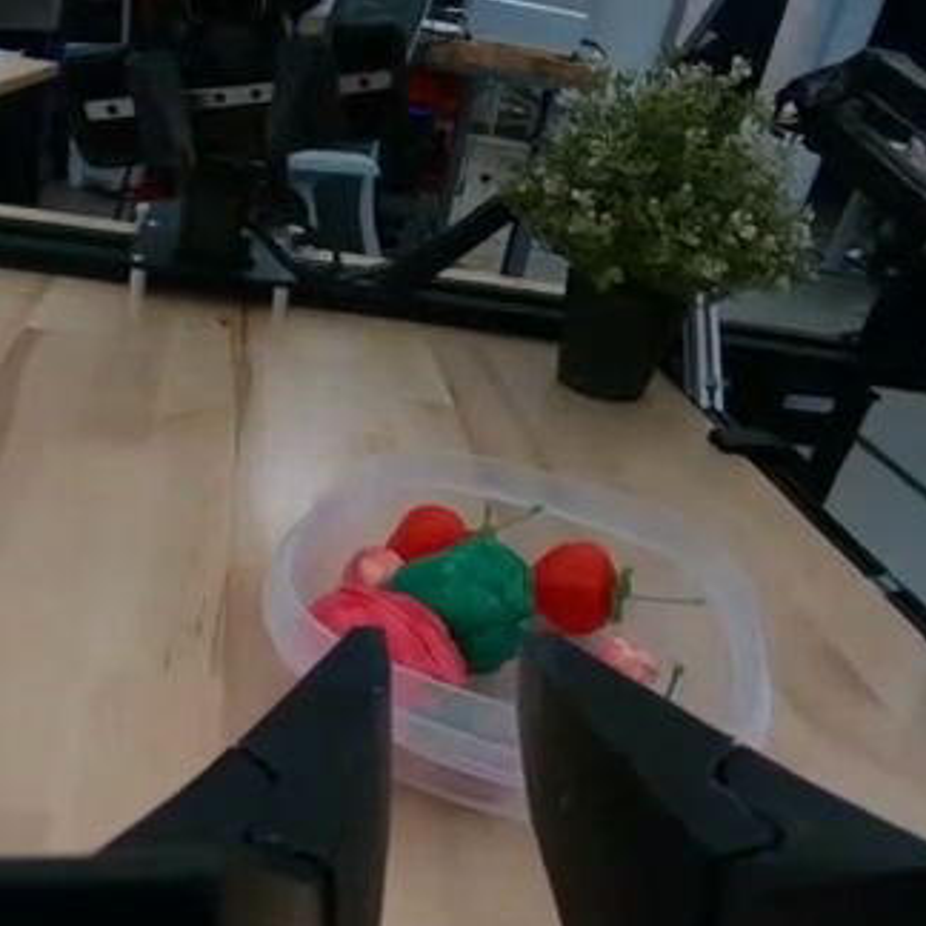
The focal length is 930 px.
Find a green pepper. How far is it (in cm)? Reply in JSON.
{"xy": [467, 581], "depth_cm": 33.3}
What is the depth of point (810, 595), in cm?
47.8
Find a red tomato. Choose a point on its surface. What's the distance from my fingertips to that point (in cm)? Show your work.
Where the fingertips would meet: pixel (455, 682), depth ≈ 11.0 cm
Red tomato: pixel (430, 530), depth ≈ 38.8 cm
Ahead = object depth − fingertip depth = 38.8 − 11.0 = 27.8 cm
Right of the fingertips ≈ 1.5 cm
Down from the fingertips ≈ -1.5 cm
Total distance = √(ahead² + right² + down²) = √(27.8² + 1.5² + (-1.5)²) = 27.9 cm
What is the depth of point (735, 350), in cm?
78.6
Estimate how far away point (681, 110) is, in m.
0.566
